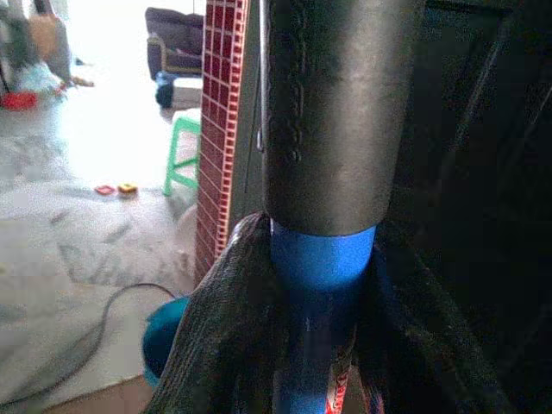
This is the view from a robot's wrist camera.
Of the pair pixel (65, 330) and the blue handle @ (322, 284), the one farther out is pixel (65, 330).
Measured in 3D, the distance from pixel (279, 261) to pixel (198, 219) is 38 inches.
Measured in 3D, the distance from pixel (65, 330) to the blue handle @ (322, 284) is 46 inches.
The actual distance between pixel (348, 275) and pixel (245, 180) is close to 31 inches.
The estimated depth of pixel (348, 275) from the camera is 3 inches.
From the lens, pixel (221, 187) is about 34 inches away.
Of pixel (84, 255) and pixel (245, 180), the more distant from the viewpoint is pixel (84, 255).
